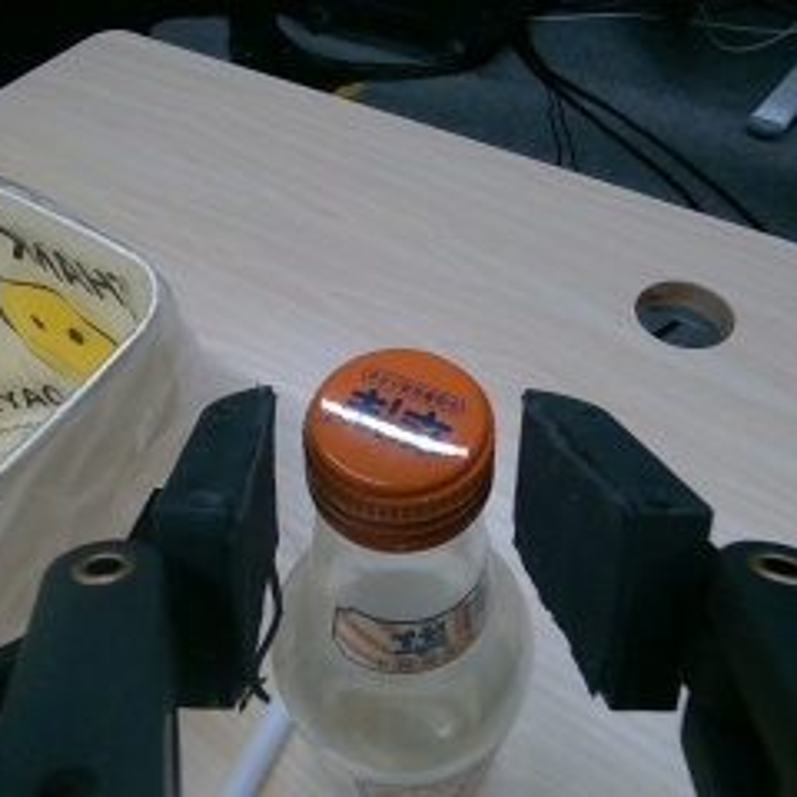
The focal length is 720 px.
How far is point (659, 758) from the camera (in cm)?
25.6
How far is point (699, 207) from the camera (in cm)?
134.8
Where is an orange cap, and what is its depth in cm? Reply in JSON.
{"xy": [400, 440], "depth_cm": 8.8}
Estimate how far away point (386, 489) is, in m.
0.084
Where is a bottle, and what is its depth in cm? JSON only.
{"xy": [400, 652], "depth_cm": 11.7}
